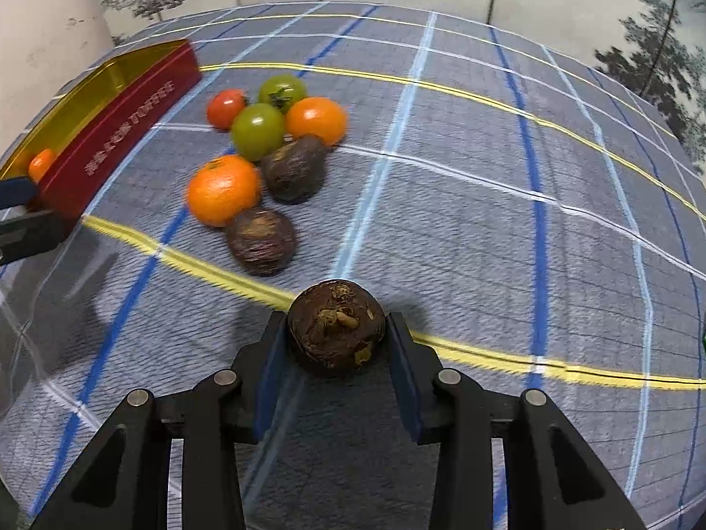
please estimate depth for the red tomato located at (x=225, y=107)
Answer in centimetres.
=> 19.0 cm
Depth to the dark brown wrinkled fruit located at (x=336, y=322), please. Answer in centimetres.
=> 10.4 cm
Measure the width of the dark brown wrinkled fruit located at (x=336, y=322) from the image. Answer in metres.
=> 0.036 m
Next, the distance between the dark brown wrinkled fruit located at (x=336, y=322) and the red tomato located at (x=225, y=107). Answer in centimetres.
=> 17.3 cm
